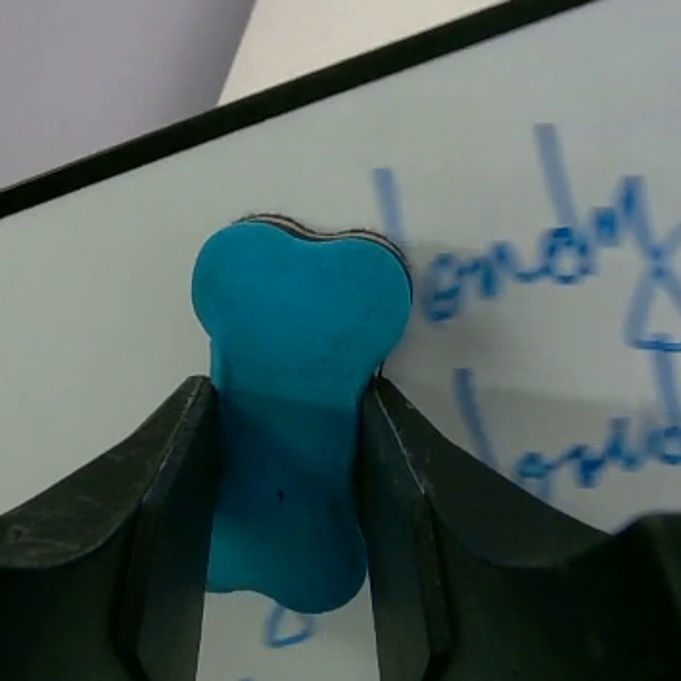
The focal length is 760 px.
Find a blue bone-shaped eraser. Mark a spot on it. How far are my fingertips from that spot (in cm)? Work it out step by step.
Where the fingertips would meet: pixel (276, 384), depth ~ 14.9 cm
Blue bone-shaped eraser: pixel (298, 311), depth ~ 13.4 cm
Forward = object depth - fingertip depth = 13.4 - 14.9 = -1.5 cm
Right of the fingertips ~ 0.4 cm
Down from the fingertips ~ -1.5 cm
Total distance = sqrt(forward**2 + right**2 + down**2) = sqrt((-1.5)**2 + 0.4**2 + (-1.5)**2) = 2.2 cm
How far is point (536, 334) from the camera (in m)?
0.15
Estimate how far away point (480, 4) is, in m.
0.44
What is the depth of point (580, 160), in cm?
14.9
